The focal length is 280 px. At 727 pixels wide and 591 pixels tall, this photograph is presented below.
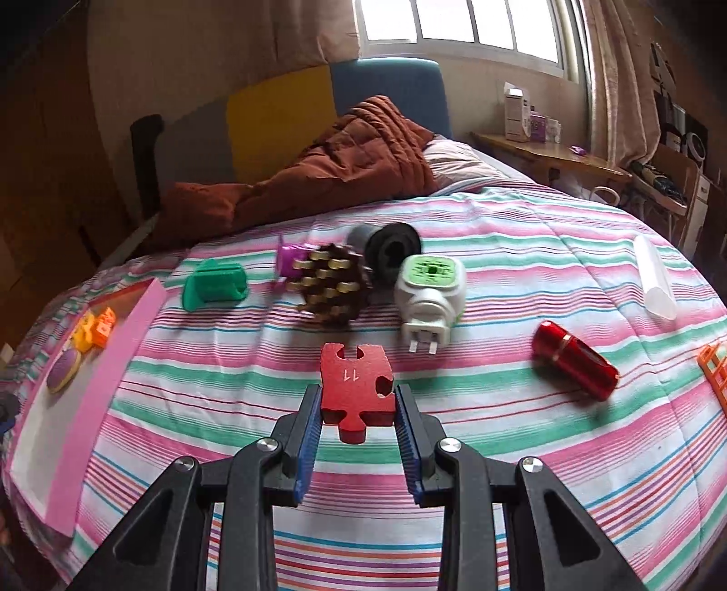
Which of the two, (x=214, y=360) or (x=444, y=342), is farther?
(x=214, y=360)

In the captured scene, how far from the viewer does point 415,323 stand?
170 mm

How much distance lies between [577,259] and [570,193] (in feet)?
2.410

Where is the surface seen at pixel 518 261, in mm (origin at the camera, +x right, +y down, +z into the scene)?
(169, -59, 255)

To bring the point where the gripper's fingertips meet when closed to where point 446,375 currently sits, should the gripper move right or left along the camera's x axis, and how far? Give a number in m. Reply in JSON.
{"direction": "right", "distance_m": 0.057}

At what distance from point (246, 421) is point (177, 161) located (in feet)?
3.650

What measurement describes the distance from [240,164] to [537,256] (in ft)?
3.103

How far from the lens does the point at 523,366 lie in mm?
167

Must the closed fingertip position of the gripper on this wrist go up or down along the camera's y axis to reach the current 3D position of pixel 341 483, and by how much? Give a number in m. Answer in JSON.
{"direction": "down", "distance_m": 0.051}

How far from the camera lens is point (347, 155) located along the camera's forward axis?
0.424 metres

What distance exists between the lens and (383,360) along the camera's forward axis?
0.130m

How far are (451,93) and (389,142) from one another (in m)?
0.875

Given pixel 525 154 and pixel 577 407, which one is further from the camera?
pixel 525 154

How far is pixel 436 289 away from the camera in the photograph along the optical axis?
7.09 inches

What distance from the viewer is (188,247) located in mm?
410

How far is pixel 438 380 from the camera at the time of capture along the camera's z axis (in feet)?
0.562

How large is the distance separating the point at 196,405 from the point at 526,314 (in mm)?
269

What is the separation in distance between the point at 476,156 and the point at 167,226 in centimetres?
66.2

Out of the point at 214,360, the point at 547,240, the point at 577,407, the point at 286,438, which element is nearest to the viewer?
the point at 286,438

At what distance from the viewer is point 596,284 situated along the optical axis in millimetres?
211

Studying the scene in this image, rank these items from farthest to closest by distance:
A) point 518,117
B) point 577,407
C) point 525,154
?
point 518,117, point 525,154, point 577,407

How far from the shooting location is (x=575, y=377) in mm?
138

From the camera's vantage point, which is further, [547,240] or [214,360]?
[547,240]

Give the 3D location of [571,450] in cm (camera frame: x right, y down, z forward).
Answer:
(12.5, 7.8, 11.3)

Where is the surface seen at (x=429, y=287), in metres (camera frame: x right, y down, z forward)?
(0.048, -0.020, 0.182)

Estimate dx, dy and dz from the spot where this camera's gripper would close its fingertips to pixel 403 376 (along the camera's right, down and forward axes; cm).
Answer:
(2.9, 0.2, 5.0)

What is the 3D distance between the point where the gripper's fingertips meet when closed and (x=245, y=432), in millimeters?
85
